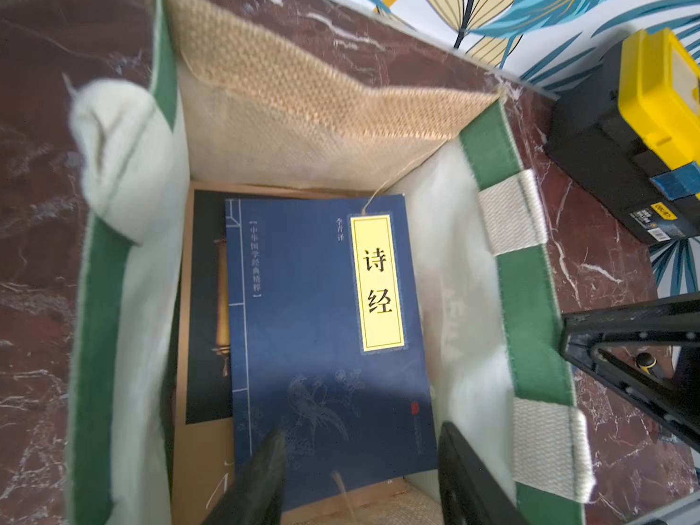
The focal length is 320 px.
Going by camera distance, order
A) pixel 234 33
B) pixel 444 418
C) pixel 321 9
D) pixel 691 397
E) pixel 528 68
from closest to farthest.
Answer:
pixel 234 33 → pixel 691 397 → pixel 444 418 → pixel 321 9 → pixel 528 68

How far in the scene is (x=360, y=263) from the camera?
231mm

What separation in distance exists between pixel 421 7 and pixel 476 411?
21.82 inches

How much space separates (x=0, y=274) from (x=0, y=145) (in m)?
0.103

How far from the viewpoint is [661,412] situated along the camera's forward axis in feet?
0.460

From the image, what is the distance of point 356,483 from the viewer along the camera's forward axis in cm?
20.5

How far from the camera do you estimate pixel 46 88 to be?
293 millimetres

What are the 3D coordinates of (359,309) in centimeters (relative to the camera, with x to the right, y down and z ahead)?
(0.7, 3.1, 22.5)

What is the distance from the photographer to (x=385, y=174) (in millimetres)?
219

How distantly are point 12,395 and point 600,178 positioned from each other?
81.9 cm

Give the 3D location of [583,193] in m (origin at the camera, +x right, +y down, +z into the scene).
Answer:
(0.461, -0.127, 0.603)

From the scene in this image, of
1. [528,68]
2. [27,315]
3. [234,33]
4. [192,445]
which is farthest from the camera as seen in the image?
[528,68]

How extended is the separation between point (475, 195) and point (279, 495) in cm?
16.6

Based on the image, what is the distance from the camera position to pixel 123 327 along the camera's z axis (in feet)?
0.367

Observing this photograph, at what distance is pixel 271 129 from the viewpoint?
6.32 inches

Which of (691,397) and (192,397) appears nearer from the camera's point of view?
(691,397)

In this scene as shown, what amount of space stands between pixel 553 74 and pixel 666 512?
76.9cm

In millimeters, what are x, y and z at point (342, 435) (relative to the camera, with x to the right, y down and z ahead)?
(-4, 106, 209)

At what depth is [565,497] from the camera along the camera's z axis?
0.150 meters

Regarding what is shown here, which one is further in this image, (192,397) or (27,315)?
(27,315)

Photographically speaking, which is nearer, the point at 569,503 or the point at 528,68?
the point at 569,503

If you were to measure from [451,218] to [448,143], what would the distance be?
1.74 inches

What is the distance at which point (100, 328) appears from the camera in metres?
0.094
